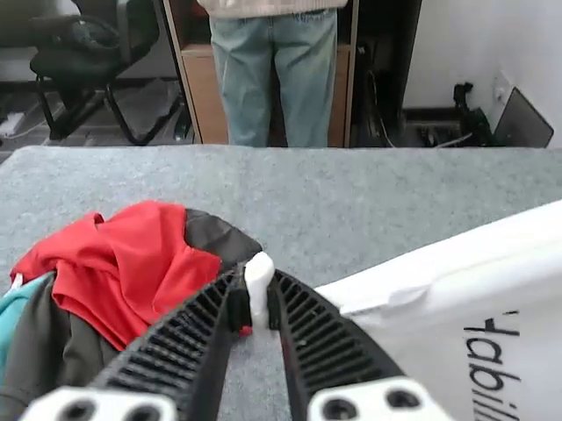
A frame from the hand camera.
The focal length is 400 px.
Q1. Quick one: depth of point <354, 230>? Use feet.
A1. 1.6 feet.

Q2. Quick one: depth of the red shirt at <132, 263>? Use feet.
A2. 1.2 feet.

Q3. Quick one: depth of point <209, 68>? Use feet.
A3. 4.1 feet.

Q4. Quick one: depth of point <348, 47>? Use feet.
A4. 3.9 feet.

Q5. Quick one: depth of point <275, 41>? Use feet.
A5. 3.2 feet.

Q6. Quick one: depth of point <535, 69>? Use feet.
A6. 4.1 feet.

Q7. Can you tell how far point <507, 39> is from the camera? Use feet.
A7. 4.5 feet.

